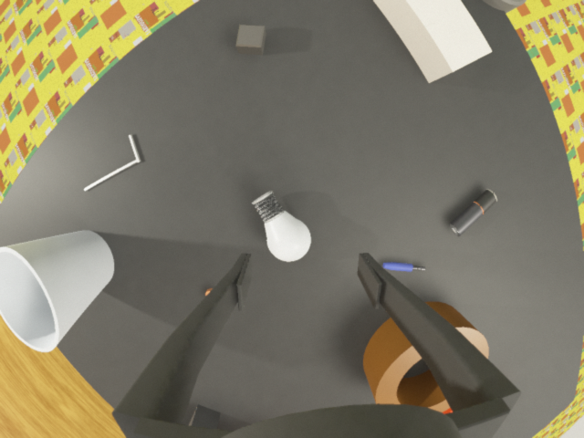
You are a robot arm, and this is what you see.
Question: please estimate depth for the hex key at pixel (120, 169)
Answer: 20.6 centimeters

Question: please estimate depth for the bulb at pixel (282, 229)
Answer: 19.4 centimeters

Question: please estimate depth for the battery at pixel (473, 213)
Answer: 21.0 centimeters

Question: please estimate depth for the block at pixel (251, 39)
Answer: 17.5 centimeters

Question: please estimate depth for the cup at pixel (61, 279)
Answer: 14.5 centimeters

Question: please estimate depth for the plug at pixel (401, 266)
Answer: 22.5 centimeters

